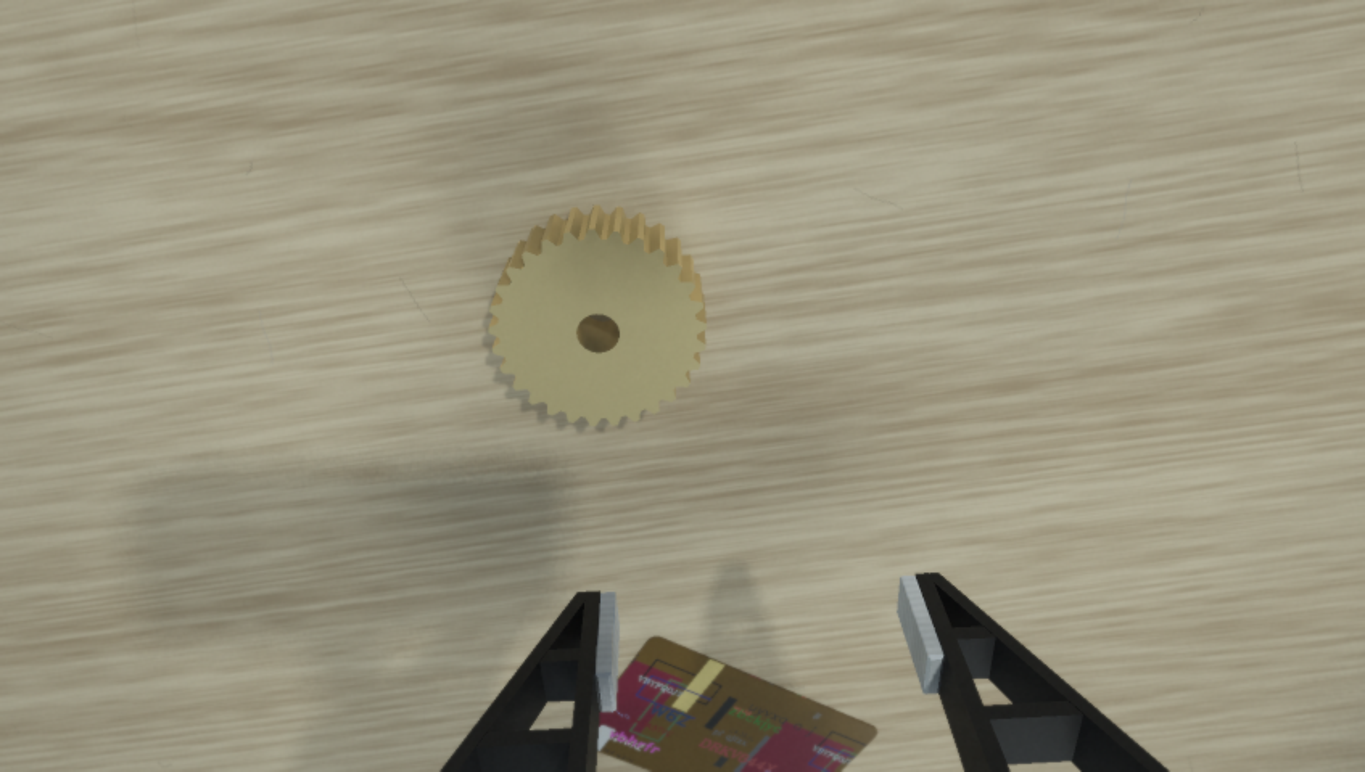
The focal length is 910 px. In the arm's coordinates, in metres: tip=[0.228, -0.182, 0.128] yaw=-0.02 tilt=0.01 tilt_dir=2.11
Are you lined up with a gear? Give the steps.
Gear: pixel (614, 285)
Spot straight below the gripper: (724, 342)
Gap right in the image ≈ -0.024 m
Gap up in the image ≈ 0.024 m
Image right, in the arm's axes = (cos(yaw), sin(yaw)) = (cos(-0.02), sin(-0.02)) = (1.000, -0.020)
Image up, in the arm's axes = (-sin(yaw), cos(yaw)) = (0.020, 1.000)
Move = gap right × image right + gap up × image up = -0.024 × (1.000, -0.020) + 0.024 × (0.020, 1.000) = (-0.024, 0.024) m
Goal = tip + move = (0.228, -0.182) + (-0.024, 0.024) = (0.204, -0.158) m
Distance to move = √((-0.024)² + 0.024²) = 0.034 m
Lined up (within 0.02 m)? 0.034 ≥ 0.02, so no
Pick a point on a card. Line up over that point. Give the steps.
Card: pixel (720, 719)
Spot straight below the gripper: (724, 342)
Gap right in the image ≈ -0.005 m
Gap up in the image ≈ -0.135 m
Image right, in the arm's axes = (cos(yaw), sin(yaw)) = (cos(-0.02), sin(-0.02)) = (1.000, -0.020)
Image up, in the arm's axes = (-sin(yaw), cos(yaw)) = (0.020, 1.000)
Move = gap right × image right + gap up × image up = -0.005 × (1.000, -0.020) + (-0.135) × (0.020, 1.000) = (-0.008, -0.135) m
Goal = tip + move = (0.228, -0.182) + (-0.008, -0.135) = (0.220, -0.317) m
Distance to move = √((-0.008)² + (-0.135)²) = 0.135 m
Already lined up (within 0.02 m)? 0.135 ≥ 0.02, so no
